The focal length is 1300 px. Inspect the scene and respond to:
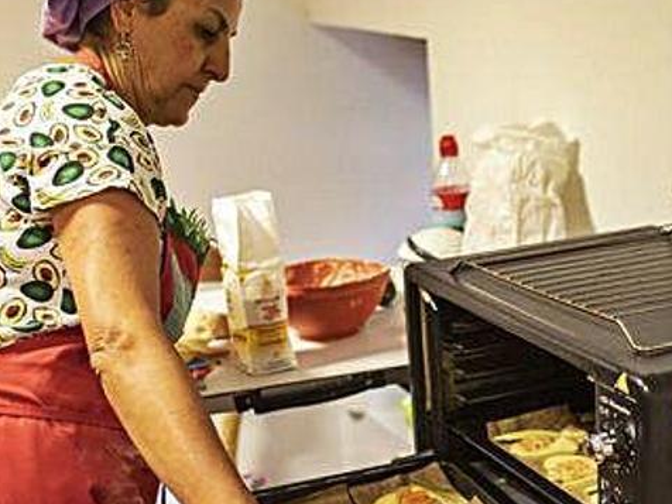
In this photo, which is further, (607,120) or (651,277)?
(607,120)

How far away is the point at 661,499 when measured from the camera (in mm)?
1004

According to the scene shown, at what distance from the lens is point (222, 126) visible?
299 centimetres

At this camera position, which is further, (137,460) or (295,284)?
(295,284)

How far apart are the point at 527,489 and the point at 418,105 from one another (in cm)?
189

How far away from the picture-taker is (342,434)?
280 centimetres

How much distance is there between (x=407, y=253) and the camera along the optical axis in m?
2.10

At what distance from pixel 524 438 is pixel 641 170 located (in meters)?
0.48

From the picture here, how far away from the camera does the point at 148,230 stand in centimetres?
113

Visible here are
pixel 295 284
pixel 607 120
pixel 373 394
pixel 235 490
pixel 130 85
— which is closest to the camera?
pixel 235 490

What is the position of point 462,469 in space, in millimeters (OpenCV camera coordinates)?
(135, 233, 1377)

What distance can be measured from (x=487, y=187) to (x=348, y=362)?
0.34m

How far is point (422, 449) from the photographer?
1444 mm

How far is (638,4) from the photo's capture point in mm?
1662

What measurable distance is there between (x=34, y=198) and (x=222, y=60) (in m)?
0.25

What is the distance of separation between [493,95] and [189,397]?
1280mm

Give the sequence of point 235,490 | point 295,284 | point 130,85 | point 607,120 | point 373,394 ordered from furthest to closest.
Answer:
point 373,394 → point 295,284 → point 607,120 → point 130,85 → point 235,490

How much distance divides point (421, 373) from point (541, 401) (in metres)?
0.14

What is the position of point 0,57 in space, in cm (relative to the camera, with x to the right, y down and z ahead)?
(-71, -41, 285)

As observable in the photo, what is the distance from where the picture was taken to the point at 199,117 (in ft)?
9.72

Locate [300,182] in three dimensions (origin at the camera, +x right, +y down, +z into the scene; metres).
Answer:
(-0.08, -0.16, 3.06)

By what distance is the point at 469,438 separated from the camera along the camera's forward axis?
4.55ft

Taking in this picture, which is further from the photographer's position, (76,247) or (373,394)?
(373,394)
